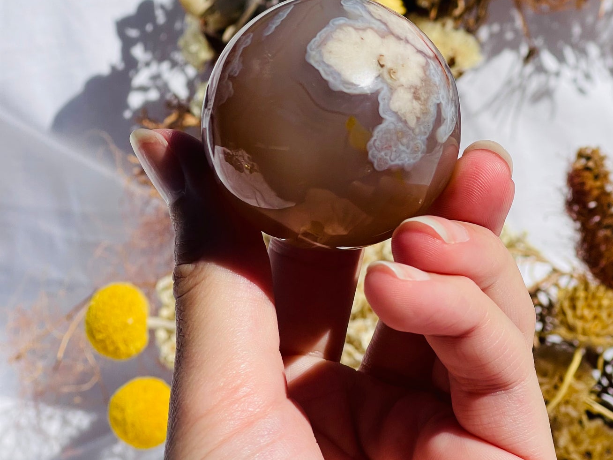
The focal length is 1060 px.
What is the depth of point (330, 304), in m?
0.280
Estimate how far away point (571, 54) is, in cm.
41.7
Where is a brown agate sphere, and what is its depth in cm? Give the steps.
Position in the image: (331, 120)
Opposite edges: (209, 80), (455, 162)
Size in pixels = sqrt((455 - 209)^2 + (162 - 80)^2) = 259 px
Physical size: about 5.5 cm
Depth = focal length * physical size / size in pixels = 1060 * 5.5 / 259 = 22.5 cm
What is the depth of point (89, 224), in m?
0.422
